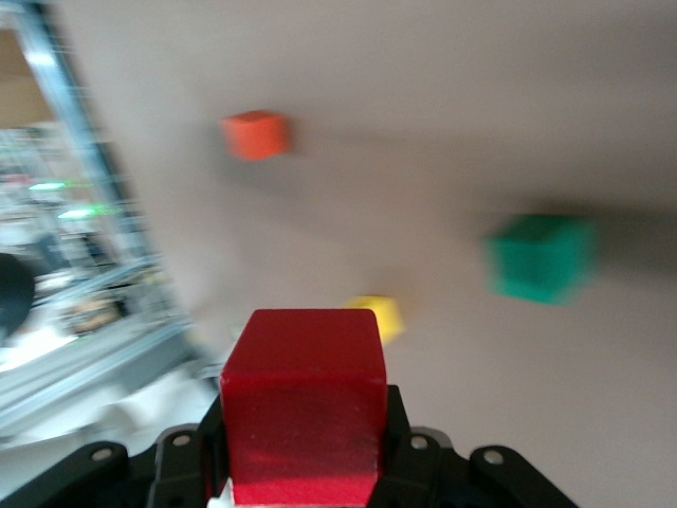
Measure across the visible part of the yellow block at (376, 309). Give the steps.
Physical size ≈ 7.0 cm
Edges: (362, 295), (400, 334)
Size in pixels = √((400 − 362)² + (334 − 295)²) = 54 px
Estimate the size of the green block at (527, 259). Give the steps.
Physical size ≈ 7.7 cm
Edges: (489, 259), (592, 259)
Size in pixels = 592 − 489 = 103 px
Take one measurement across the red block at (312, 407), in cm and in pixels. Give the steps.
Physical size ≈ 4.9 cm
Edges: (223, 407), (385, 407)
Size in pixels = 385 − 223 = 162 px
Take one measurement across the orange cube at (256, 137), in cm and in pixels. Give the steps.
Physical size ≈ 6.5 cm
Edges: (250, 111), (262, 158)
Size in pixels = √((262 − 250)² + (158 − 111)²) = 49 px
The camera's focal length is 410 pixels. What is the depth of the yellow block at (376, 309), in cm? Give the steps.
Distance = focal length × physical size / size in pixels = 410 × 7.0 / 54 = 53.1 cm
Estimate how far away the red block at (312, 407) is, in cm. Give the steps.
Distance = focal length × physical size / size in pixels = 410 × 4.9 / 162 = 12.4 cm
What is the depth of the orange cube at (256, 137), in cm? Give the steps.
Distance = focal length × physical size / size in pixels = 410 × 6.5 / 49 = 54.4 cm
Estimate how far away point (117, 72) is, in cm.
94.9
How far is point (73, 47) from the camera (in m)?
1.159
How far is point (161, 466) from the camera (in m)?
0.105
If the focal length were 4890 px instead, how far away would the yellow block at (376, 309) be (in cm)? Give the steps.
Distance = focal length × physical size / size in pixels = 4890 × 7.0 / 54 = 633.9 cm
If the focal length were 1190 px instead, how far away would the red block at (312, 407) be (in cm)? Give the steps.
Distance = focal length × physical size / size in pixels = 1190 × 4.9 / 162 = 36.0 cm
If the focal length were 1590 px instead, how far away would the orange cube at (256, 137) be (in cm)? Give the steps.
Distance = focal length × physical size / size in pixels = 1590 × 6.5 / 49 = 210.9 cm
